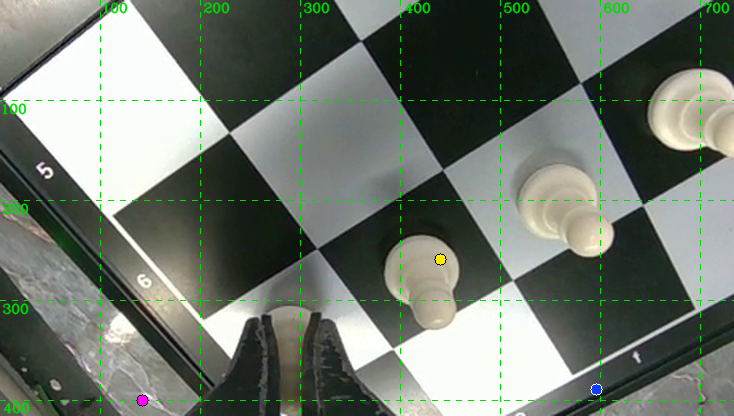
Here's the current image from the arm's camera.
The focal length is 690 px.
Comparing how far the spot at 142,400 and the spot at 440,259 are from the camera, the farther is the spot at 142,400.
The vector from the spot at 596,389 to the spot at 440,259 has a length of 0.06m.
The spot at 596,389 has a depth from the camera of 0.17m.
